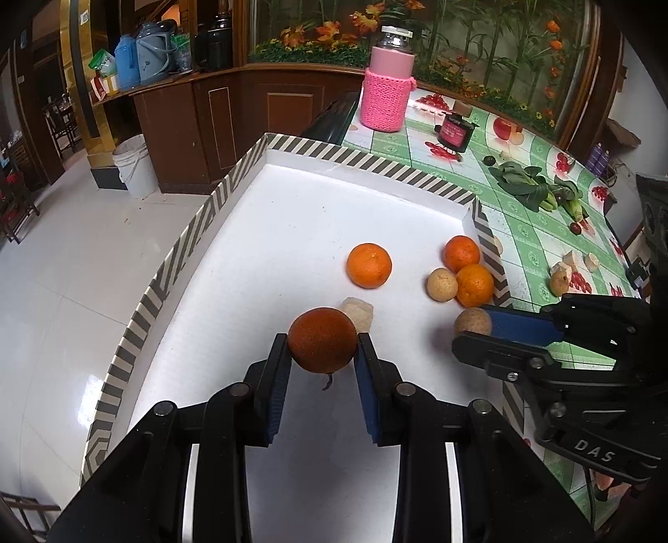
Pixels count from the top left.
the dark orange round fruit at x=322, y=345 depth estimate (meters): 0.10
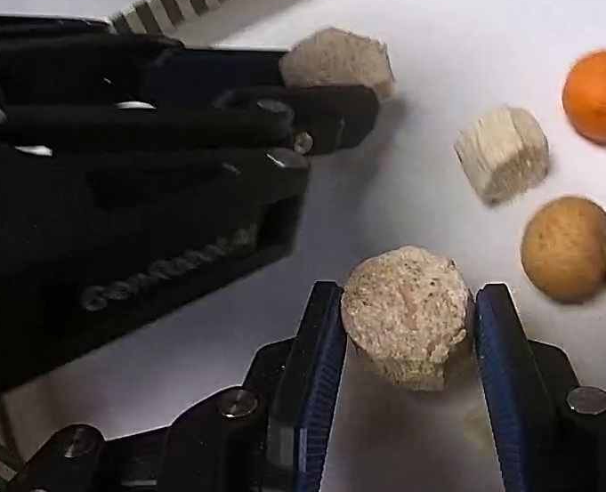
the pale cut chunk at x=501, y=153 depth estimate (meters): 0.14
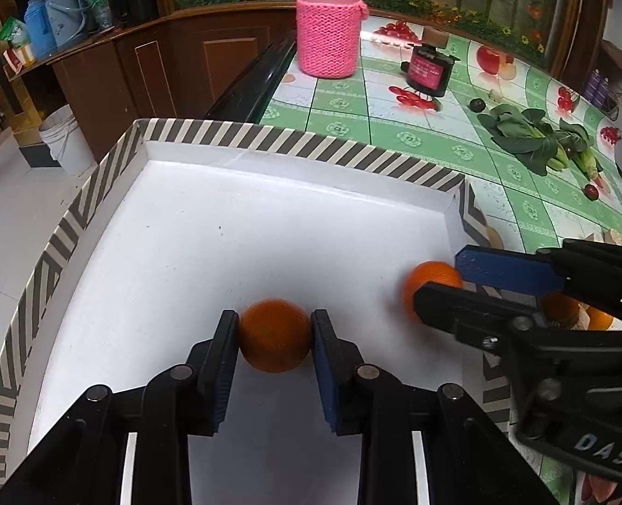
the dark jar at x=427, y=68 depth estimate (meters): 0.28
